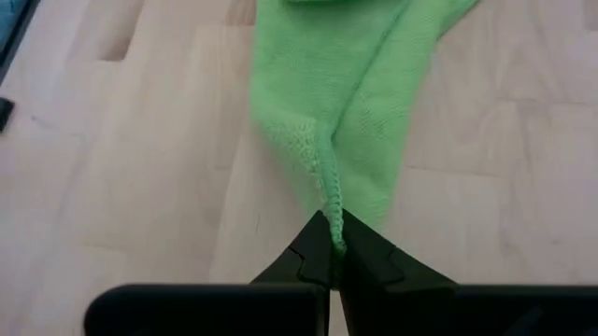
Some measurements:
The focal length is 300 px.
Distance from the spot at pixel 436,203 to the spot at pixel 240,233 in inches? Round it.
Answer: 4 in
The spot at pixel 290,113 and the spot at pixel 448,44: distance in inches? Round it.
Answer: 4 in
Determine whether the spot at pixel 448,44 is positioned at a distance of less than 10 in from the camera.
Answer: Yes
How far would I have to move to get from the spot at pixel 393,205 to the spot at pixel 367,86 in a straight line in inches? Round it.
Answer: 3 in
